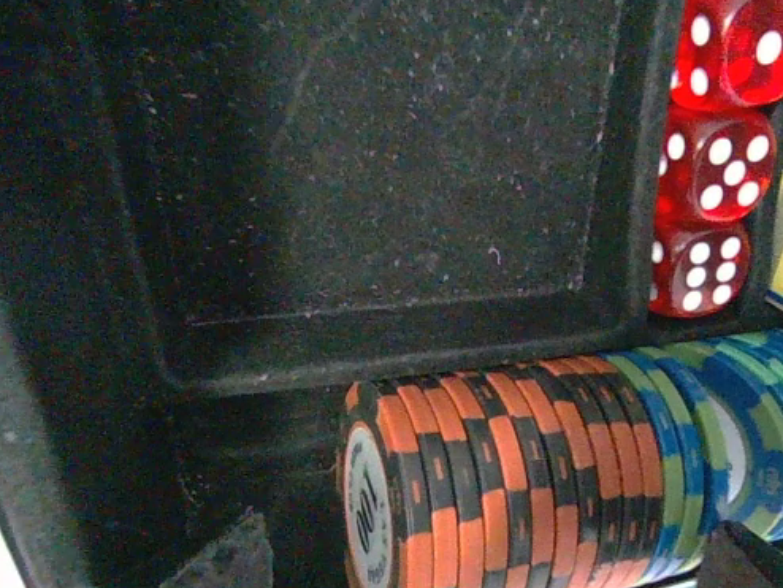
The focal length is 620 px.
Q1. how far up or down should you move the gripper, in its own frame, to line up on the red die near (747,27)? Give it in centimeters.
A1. Up by 7.0 cm.

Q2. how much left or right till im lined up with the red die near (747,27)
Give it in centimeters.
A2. Right by 3.7 cm.

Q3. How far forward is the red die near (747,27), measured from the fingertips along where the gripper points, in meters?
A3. 0.031 m.

